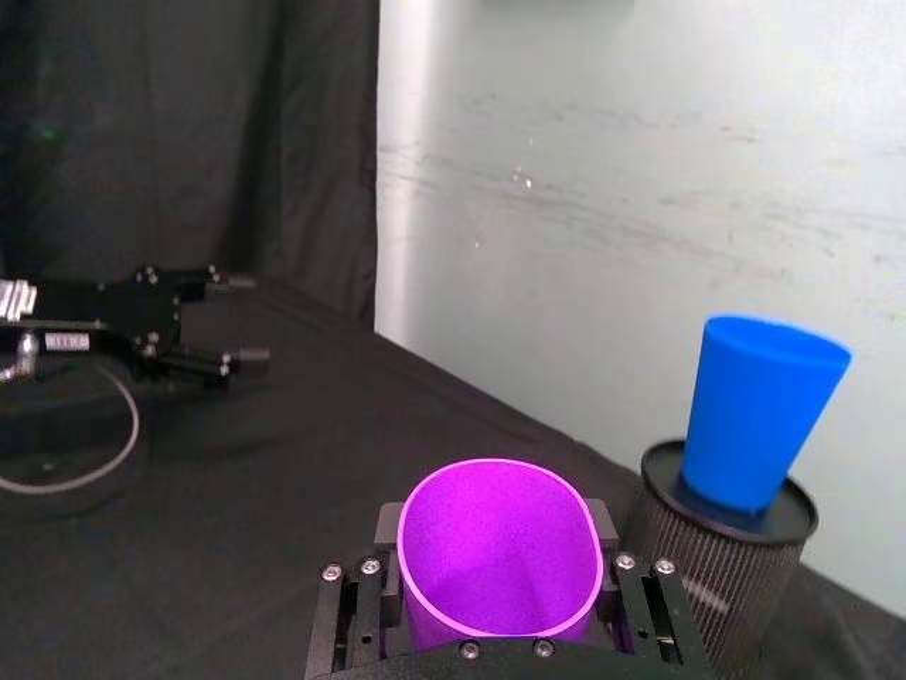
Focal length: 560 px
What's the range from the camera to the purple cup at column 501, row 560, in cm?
16.9 centimeters
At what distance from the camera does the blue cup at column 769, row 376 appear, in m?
0.237 meters
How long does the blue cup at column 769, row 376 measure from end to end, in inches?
3.8 inches
